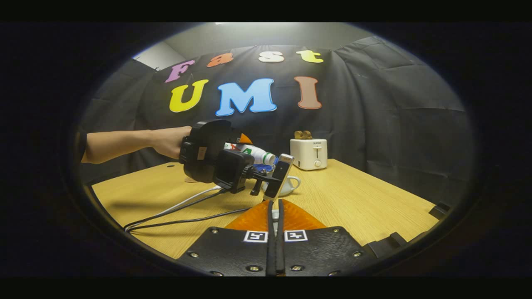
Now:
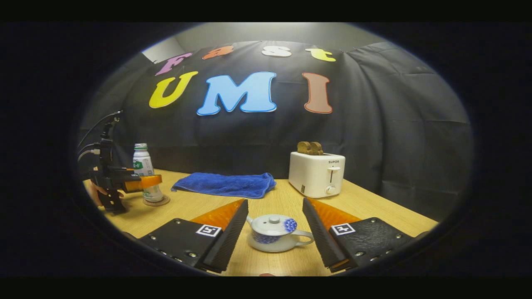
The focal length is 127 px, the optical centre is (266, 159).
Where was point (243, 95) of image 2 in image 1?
[250, 99]
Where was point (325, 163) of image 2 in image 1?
[311, 144]
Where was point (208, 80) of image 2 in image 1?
[219, 87]
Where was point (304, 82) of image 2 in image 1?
[296, 85]
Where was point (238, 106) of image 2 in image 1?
[248, 107]
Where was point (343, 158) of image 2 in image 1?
[325, 140]
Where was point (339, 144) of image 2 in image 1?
[329, 132]
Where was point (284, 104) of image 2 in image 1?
[282, 103]
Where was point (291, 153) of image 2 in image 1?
[290, 140]
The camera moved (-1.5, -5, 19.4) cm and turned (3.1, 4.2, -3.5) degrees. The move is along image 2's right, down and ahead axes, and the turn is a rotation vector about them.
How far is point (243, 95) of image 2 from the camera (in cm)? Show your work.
Same point in image 1: (250, 99)
Lens distortion: too large to triangulate
Estimated depth ≈ 49.9 cm
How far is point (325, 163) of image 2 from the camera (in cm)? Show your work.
Same point in image 1: (311, 144)
Lens distortion: too large to triangulate
Estimated depth ≈ 35.5 cm
